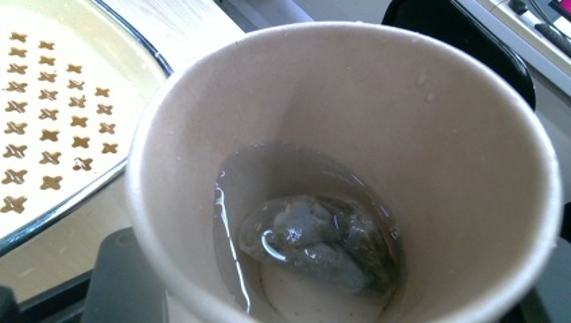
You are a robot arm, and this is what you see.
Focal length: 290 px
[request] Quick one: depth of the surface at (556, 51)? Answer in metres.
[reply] 1.01 m
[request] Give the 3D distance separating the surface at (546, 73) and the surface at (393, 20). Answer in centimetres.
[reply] 65 cm
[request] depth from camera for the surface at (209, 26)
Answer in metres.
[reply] 0.38 m
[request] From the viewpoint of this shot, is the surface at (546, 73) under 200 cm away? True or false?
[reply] true
